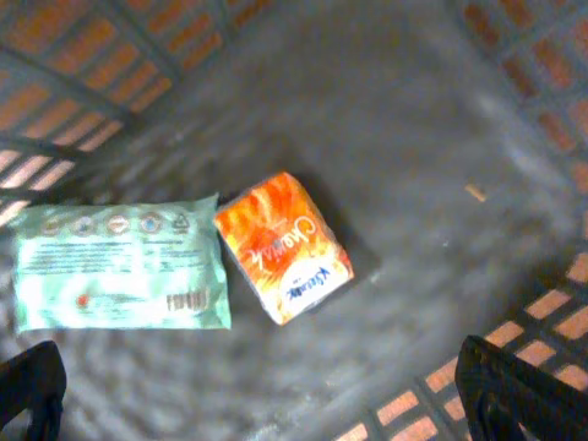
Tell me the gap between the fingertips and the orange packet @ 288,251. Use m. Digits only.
0.131

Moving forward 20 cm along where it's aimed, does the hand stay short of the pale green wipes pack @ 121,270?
no

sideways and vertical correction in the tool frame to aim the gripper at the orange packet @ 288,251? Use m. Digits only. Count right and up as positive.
0.014, -0.042

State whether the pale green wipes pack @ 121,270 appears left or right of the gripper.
left

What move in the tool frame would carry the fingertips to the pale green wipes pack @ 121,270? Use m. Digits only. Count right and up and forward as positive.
-0.079, -0.051, 0.117

